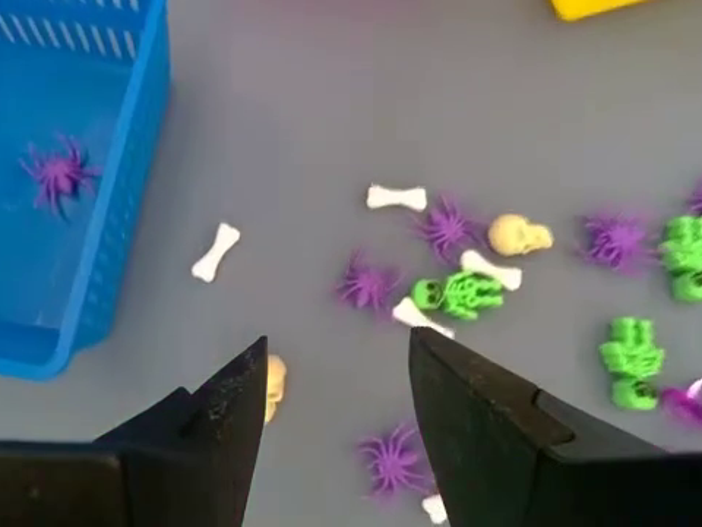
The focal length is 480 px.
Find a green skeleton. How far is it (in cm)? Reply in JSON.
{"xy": [465, 294], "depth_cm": 18.4}
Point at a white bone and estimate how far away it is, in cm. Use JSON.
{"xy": [228, 234], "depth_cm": 19.3}
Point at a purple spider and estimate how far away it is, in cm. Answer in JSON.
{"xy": [60, 173], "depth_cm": 19.7}
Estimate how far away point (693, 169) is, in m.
0.208
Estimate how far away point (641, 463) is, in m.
0.044
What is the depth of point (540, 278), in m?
0.195
